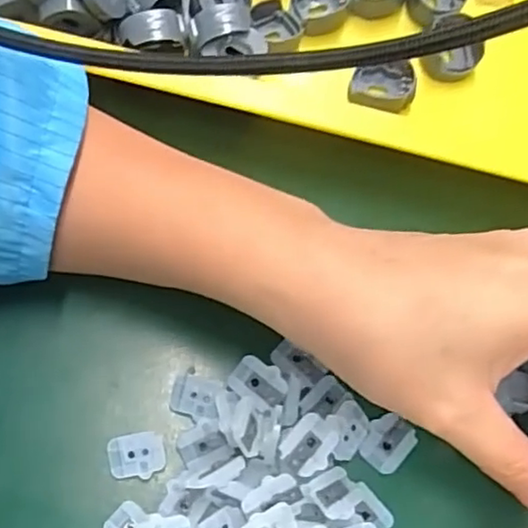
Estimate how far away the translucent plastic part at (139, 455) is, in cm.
24.5
